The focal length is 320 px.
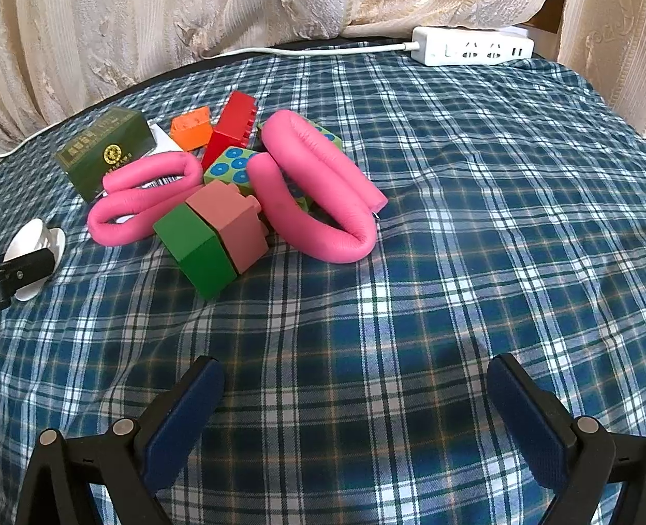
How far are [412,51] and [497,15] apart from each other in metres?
0.117

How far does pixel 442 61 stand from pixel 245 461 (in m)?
0.396

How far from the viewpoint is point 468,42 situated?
27.7 centimetres

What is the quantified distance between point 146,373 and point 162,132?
0.182 metres

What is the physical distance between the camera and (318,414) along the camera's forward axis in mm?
105

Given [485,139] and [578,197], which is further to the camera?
[485,139]

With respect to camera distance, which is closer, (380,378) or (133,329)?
(380,378)

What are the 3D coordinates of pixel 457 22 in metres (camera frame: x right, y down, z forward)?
(0.142, -0.273, 0.259)

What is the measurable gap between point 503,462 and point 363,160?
0.570 ft

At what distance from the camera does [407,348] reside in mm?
117

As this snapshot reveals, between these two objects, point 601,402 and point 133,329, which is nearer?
point 601,402

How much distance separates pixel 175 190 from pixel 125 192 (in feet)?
0.108

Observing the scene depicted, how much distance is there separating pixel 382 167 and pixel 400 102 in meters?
0.097

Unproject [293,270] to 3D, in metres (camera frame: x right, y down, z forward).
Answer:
(-0.013, 0.004, 0.144)

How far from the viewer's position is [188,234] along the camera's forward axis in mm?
123

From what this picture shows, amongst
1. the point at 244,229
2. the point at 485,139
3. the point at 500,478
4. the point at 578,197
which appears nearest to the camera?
the point at 500,478

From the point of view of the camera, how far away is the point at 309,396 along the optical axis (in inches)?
4.31

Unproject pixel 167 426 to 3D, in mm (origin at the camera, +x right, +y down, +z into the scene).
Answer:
(-42, 43, 69)

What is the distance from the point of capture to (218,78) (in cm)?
32.5

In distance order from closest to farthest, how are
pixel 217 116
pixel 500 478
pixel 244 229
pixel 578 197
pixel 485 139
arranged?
pixel 500 478, pixel 244 229, pixel 578 197, pixel 485 139, pixel 217 116

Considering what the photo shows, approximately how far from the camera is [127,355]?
0.126 metres

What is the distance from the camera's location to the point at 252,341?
0.125 metres

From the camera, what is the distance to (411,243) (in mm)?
145
